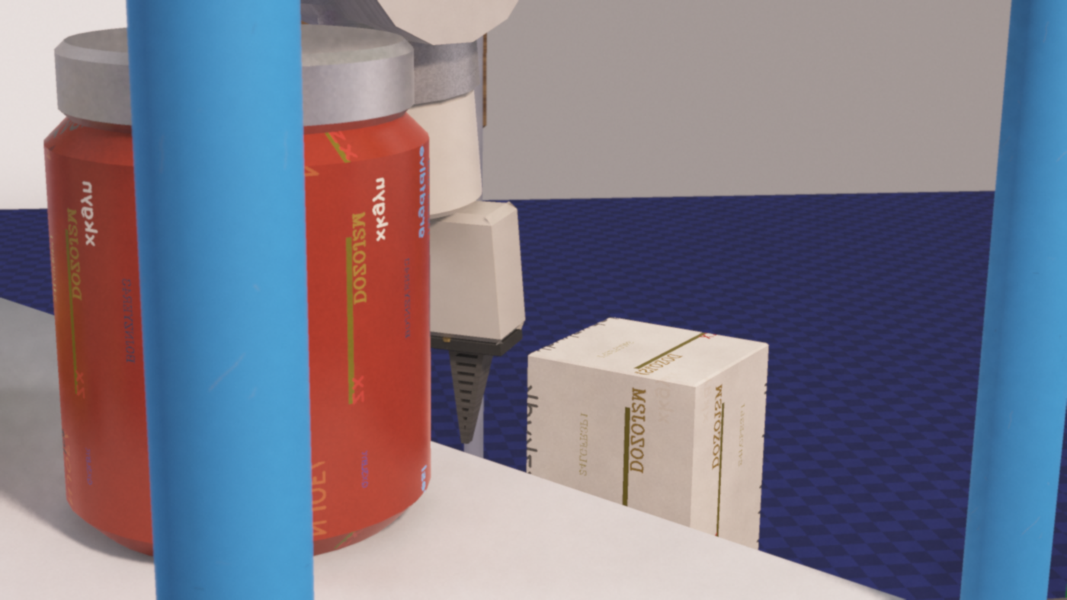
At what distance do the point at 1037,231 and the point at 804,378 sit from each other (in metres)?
3.085

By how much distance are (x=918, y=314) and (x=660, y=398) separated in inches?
130.42

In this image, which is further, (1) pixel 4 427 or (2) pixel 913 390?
(2) pixel 913 390

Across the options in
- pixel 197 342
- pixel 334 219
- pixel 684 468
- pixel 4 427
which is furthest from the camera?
pixel 684 468

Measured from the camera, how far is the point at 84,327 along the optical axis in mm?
313

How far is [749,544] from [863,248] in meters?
3.913

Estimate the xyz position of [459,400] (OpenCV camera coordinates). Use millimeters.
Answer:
(-35, 48, 776)

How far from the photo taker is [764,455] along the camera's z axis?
2.871 metres

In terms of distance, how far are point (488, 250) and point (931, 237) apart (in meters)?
4.079

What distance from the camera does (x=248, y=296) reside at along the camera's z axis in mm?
142

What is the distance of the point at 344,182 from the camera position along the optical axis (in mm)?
304

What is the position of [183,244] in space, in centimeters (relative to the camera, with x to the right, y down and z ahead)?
(-3.0, -0.5, 14.1)

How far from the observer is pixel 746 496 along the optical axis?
0.665m

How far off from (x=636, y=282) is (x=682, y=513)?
347.7cm

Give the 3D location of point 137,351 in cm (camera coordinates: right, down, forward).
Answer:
(-7.5, 1.0, 30.6)

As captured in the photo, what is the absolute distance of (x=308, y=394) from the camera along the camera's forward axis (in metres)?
0.151

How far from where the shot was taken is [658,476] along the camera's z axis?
622mm

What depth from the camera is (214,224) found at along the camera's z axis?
5.50 inches

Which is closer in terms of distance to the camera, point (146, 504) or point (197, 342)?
point (197, 342)

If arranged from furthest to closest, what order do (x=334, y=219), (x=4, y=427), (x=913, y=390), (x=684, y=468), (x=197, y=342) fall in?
(x=913, y=390) → (x=684, y=468) → (x=4, y=427) → (x=334, y=219) → (x=197, y=342)

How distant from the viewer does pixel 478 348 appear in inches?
29.61

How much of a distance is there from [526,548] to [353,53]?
0.346 feet
